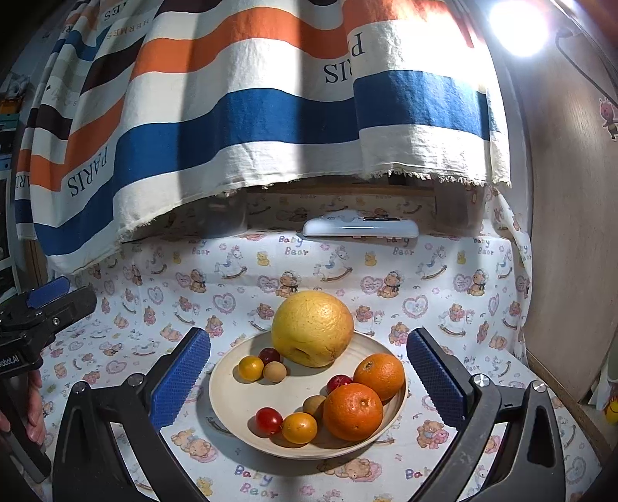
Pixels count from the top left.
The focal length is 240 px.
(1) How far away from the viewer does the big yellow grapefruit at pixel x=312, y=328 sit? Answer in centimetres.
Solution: 22.4 cm
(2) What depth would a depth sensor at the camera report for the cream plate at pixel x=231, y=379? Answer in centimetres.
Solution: 22.6 cm
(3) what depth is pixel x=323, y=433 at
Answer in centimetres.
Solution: 16.3 cm
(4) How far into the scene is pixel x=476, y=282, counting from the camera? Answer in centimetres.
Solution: 27.0 cm
